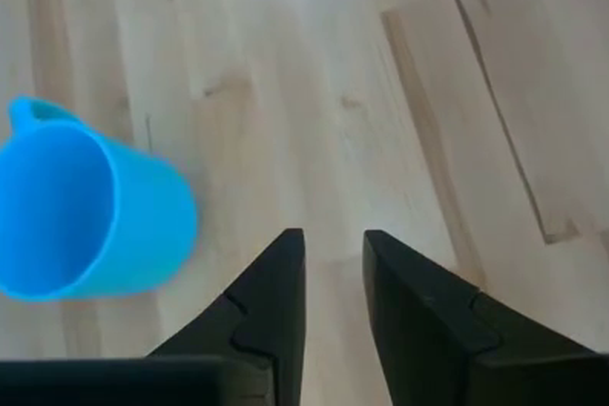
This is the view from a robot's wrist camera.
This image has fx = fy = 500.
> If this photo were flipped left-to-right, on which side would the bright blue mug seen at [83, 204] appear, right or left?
right
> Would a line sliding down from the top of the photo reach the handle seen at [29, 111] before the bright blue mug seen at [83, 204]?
yes
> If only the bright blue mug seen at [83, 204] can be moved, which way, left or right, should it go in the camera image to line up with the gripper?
right
